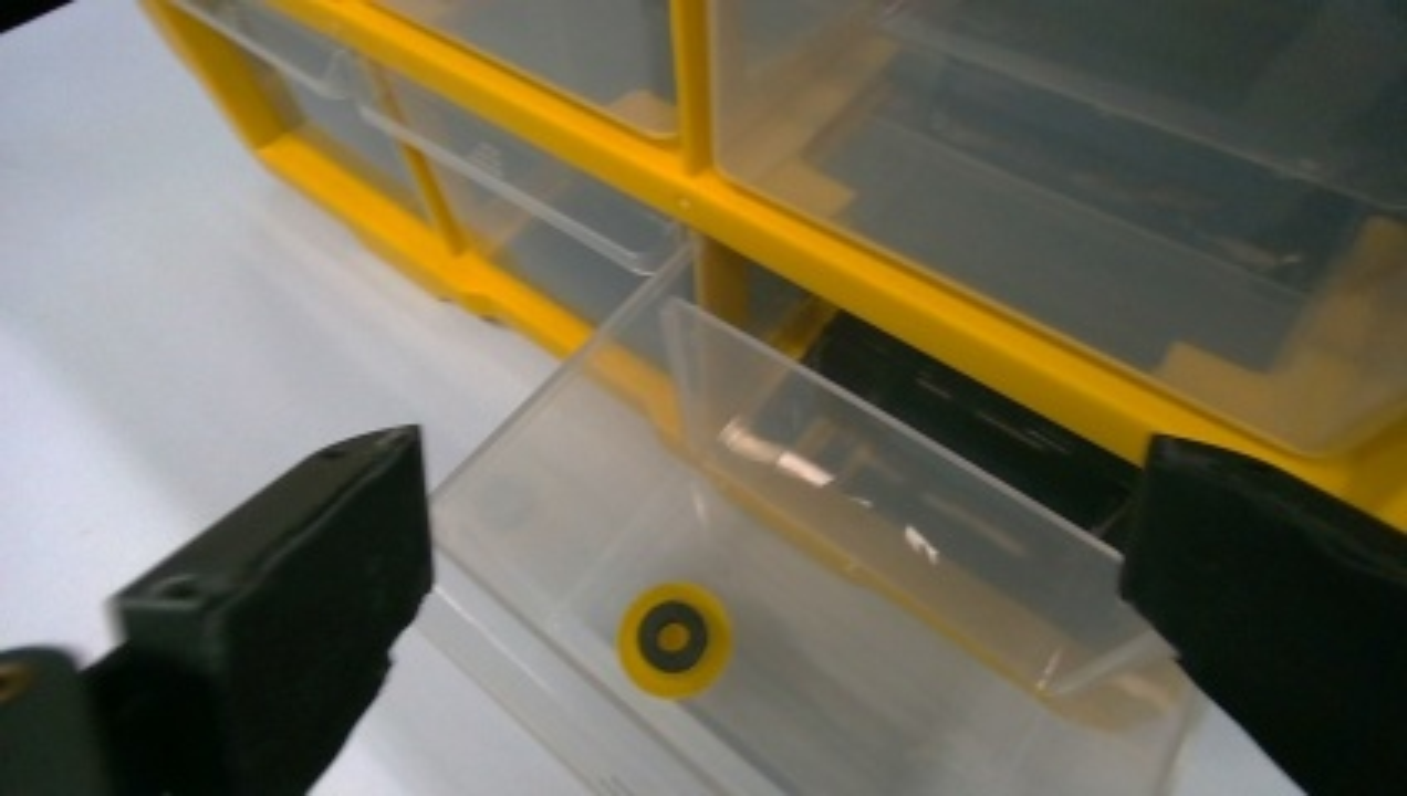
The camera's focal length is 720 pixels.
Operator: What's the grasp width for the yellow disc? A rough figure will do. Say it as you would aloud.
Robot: twenty-nine millimetres
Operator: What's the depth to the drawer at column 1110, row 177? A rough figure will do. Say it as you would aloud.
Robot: ninety-five millimetres
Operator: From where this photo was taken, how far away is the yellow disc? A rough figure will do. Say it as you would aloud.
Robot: one hundred eighty-five millimetres
